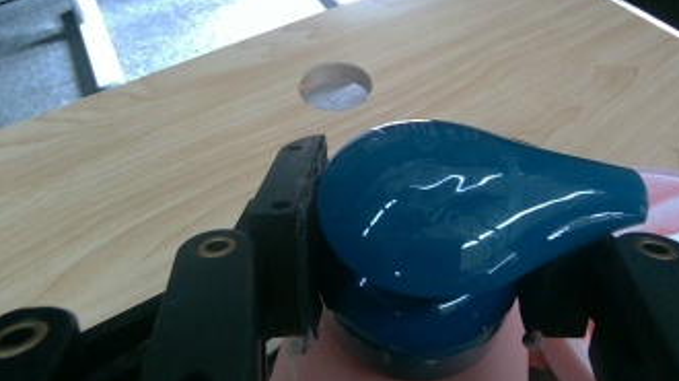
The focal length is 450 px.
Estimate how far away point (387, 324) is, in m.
0.08
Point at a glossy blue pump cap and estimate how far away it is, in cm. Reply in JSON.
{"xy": [453, 204], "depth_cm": 7.5}
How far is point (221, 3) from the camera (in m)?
1.47
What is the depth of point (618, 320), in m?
0.07
